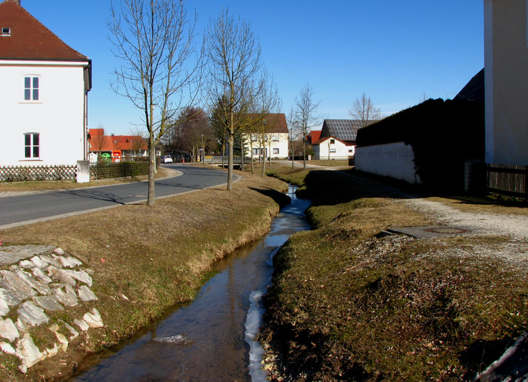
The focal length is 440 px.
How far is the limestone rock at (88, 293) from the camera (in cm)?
696.5
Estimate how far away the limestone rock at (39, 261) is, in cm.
702.3
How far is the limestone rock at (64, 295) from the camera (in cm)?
660.2
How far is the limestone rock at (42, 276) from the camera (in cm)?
678.1
